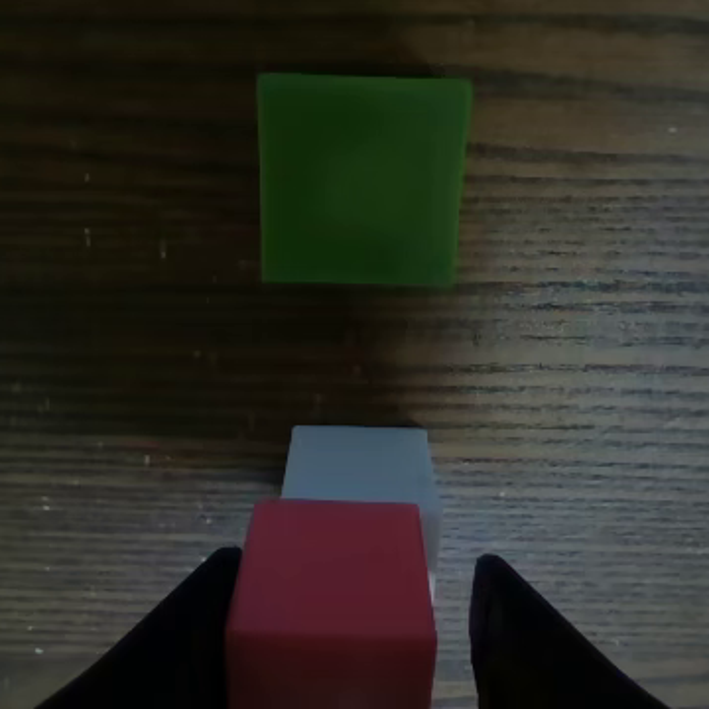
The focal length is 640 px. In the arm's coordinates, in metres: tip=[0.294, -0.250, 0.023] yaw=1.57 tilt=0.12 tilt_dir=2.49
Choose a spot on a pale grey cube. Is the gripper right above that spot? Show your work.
Pale grey cube: at (359, 469)
Going straight down, the gripper lands at: (351, 592)
Error right in the image ≈ 0.002 m
Error up in the image ≈ 0.009 m
Image right, in the arm's axes = (cos(yaw), sin(yaw)) = (cos(1.57), sin(1.57)) = (0.001, 1.000)
Image up, in the arm's axes = (-sin(yaw), cos(yaw)) = (-1.000, 0.001)
Move = error right × image right + error up × image up = 0.002 × (0.001, 1.000) + 0.009 × (-1.000, 0.001) = (-0.009, 0.002) m
New position = tip + move = (0.294, -0.250) + (-0.009, 0.002) = (0.285, -0.248) m
Length of the move = √((-0.009)² + 0.002²) = 0.009 m
Lined up (within 0.02 m)? 0.009 < 0.02, so yes
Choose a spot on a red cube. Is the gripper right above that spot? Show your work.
Red cube: at (329, 599)
Going straight down, the gripper lands at: (351, 592)
Error right in the image ≈ -0.003 m
Error up in the image ≈ 0.010 m
Image right, in the arm's axes = (cos(yaw), sin(yaw)) = (cos(1.57), sin(1.57)) = (0.001, 1.000)
Image up, in the arm's axes = (-sin(yaw), cos(yaw)) = (-1.000, 0.001)
Move = error right × image right + error up × image up = -0.003 × (0.001, 1.000) + 0.010 × (-1.000, 0.001) = (-0.010, -0.003) m
New position = tip + move = (0.294, -0.250) + (-0.010, -0.003) = (0.284, -0.253) m
Length of the move = √((-0.010)² + (-0.003)²) = 0.010 m
Lined up (within 0.02 m)? 0.010 < 0.02, so yes
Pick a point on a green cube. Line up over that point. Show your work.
Green cube: at (361, 180)
Going straight down, the gripper lands at: (351, 592)
Error right in the image ≈ 0.002 m
Error up in the image ≈ 0.059 m
Image right, in the arm's axes = (cos(yaw), sin(yaw)) = (cos(1.57), sin(1.57)) = (0.001, 1.000)
Image up, in the arm's axes = (-sin(yaw), cos(yaw)) = (-1.000, 0.001)
Move = error right × image right + error up × image up = 0.002 × (0.001, 1.000) + 0.059 × (-1.000, 0.001) = (-0.059, 0.002) m
New position = tip + move = (0.294, -0.250) + (-0.059, 0.002) = (0.235, -0.248) m
Length of the move = √((-0.059)² + 0.002²) = 0.059 m
Already lined up (within 0.02 m)? 0.059 ≥ 0.02, so no
